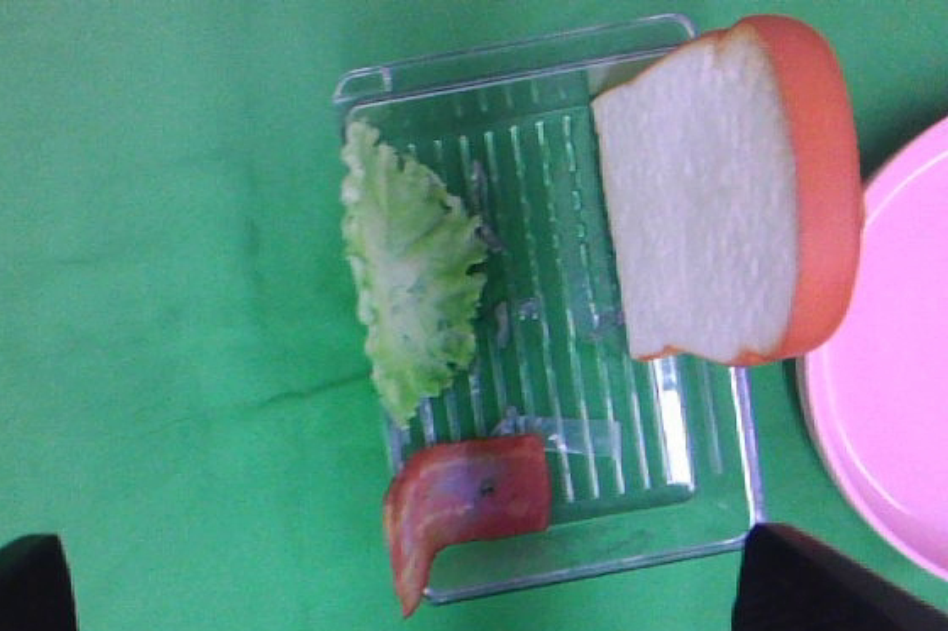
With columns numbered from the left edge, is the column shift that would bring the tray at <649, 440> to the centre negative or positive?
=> negative
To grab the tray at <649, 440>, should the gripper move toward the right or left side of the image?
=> right
